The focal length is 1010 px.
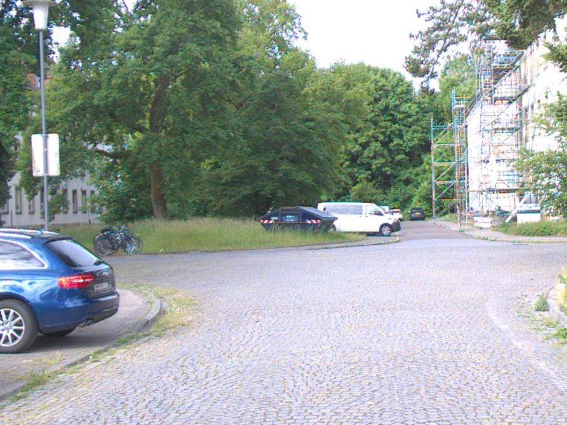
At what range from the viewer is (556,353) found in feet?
35.4

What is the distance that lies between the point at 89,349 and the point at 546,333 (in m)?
5.87

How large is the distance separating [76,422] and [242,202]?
2866 inches

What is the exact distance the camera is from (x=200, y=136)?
205 ft

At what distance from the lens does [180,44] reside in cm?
6197

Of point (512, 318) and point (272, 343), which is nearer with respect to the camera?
point (272, 343)

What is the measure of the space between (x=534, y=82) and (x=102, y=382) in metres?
56.4

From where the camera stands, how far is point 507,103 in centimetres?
7187

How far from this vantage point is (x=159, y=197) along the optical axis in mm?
65180

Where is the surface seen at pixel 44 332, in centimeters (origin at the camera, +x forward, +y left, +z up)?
(1298, 292, -141)

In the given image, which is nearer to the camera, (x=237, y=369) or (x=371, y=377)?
(x=371, y=377)

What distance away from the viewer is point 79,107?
61.4 meters

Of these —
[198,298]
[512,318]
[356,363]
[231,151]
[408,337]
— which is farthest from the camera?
[231,151]

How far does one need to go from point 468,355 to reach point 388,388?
2220 millimetres

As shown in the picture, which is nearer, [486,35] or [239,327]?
[239,327]

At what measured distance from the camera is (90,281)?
1316cm

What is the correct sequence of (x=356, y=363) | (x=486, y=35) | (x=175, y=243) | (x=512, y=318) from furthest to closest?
(x=175, y=243)
(x=486, y=35)
(x=512, y=318)
(x=356, y=363)

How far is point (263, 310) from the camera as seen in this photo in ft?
55.7

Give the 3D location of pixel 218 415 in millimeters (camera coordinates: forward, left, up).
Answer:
(7890, 491, -1492)

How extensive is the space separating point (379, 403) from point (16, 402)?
3690 millimetres

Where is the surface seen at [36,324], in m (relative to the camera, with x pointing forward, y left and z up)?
(12.95, 3.01, -1.32)

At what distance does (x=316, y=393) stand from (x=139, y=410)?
150cm

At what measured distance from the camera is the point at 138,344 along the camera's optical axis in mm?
13560
